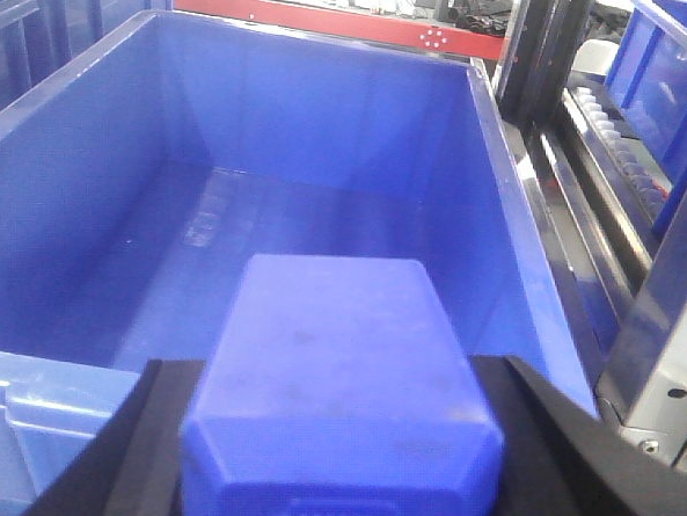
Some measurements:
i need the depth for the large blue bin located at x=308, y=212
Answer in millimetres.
Roughly 631 mm.
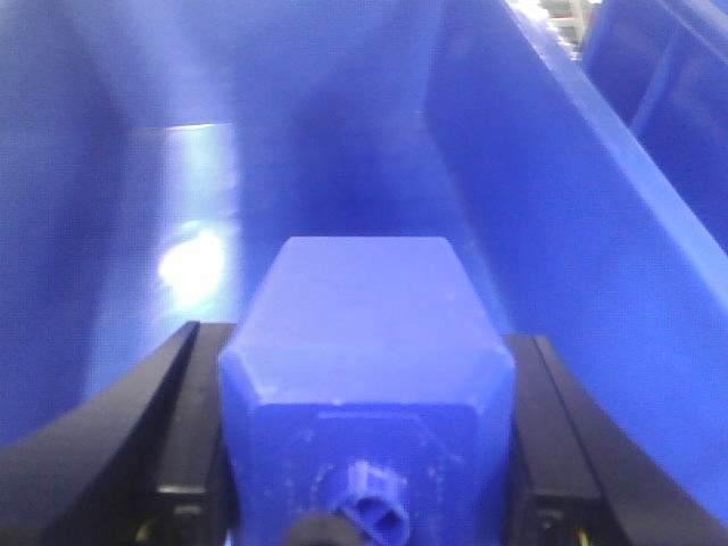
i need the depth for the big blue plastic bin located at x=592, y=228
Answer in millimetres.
Roughly 299 mm.
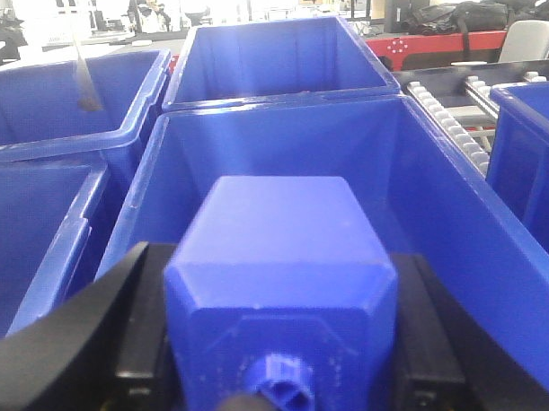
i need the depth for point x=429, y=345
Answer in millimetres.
Roughly 79 mm.
